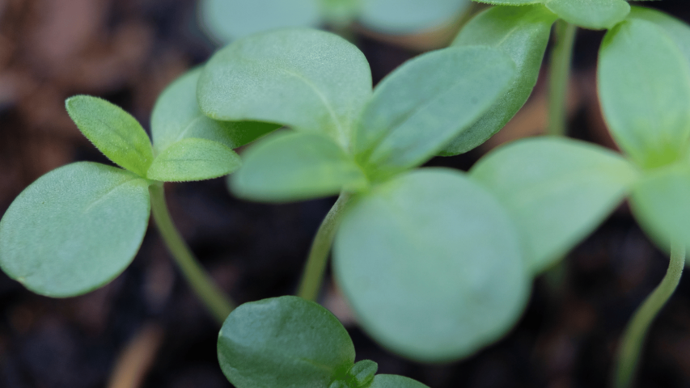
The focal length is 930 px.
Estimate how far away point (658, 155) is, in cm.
8.4
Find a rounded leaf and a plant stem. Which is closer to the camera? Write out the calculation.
Rounded leaf: at (431, 265), depth ≈ 7.8 cm
Plant stem: at (641, 330), depth ≈ 11.2 cm
Comparison: 7.8 < 11.2
Closer to the camera: rounded leaf
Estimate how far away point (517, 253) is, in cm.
7.6
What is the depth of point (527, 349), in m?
0.136
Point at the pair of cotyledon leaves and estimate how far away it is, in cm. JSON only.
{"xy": [371, 153], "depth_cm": 8.6}
